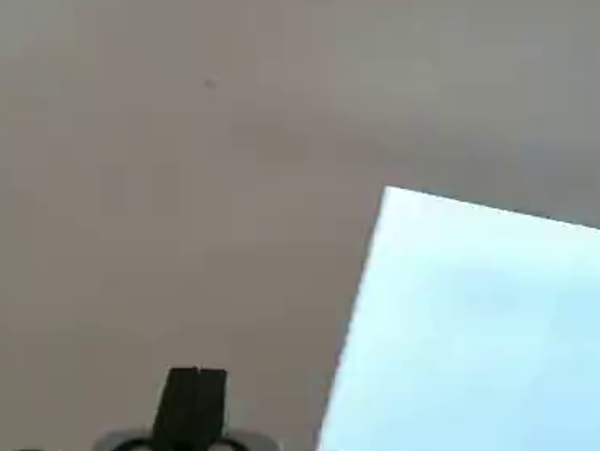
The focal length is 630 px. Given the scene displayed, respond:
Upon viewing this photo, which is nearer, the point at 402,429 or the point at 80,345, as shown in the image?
the point at 80,345

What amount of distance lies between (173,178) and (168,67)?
7.0 centimetres

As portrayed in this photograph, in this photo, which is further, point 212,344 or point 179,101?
point 212,344

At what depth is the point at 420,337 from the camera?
46.3 cm

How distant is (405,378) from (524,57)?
0.773 ft

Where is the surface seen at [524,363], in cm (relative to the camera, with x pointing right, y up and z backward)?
(16.3, -10.1, -48.6)

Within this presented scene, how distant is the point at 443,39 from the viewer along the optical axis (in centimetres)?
41.2

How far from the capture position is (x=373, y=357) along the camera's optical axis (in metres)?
0.460

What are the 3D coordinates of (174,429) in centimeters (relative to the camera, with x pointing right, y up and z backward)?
(-2.4, -3.9, -12.0)

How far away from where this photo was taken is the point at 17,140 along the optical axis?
37.3 centimetres

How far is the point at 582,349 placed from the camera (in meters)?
0.492

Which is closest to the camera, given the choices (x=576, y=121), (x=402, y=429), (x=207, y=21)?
(x=207, y=21)

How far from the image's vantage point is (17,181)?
37.9 centimetres

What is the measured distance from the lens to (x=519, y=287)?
1.536 ft

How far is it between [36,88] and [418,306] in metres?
0.294

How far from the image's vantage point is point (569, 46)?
1.412ft

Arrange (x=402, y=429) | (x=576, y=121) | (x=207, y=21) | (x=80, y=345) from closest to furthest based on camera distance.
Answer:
1. (x=207, y=21)
2. (x=80, y=345)
3. (x=576, y=121)
4. (x=402, y=429)

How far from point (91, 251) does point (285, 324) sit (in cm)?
14.0

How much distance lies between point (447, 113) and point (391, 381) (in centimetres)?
19.4

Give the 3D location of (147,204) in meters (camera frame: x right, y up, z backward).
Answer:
(-0.099, 0.014, -0.400)

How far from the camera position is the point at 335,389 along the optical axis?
0.461 meters

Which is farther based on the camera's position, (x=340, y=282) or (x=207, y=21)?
(x=340, y=282)

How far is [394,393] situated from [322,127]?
201 millimetres
